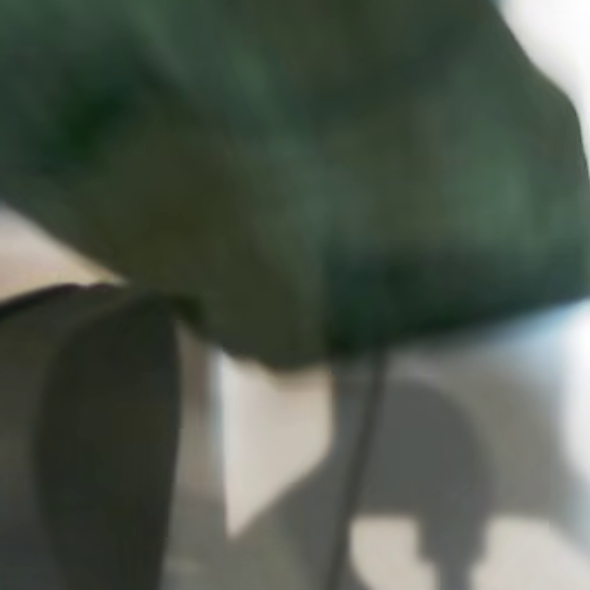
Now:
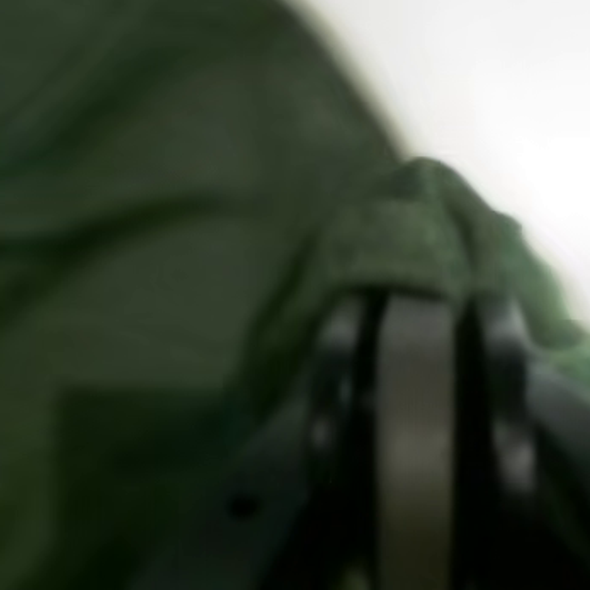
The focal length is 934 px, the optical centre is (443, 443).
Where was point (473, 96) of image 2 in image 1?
out of view
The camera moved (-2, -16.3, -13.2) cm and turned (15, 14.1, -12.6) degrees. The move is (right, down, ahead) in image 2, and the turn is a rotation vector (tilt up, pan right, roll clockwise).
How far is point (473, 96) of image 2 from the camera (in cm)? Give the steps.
In image 1: out of view, so can't triangulate
Depth by eye ≈ 22.5 cm
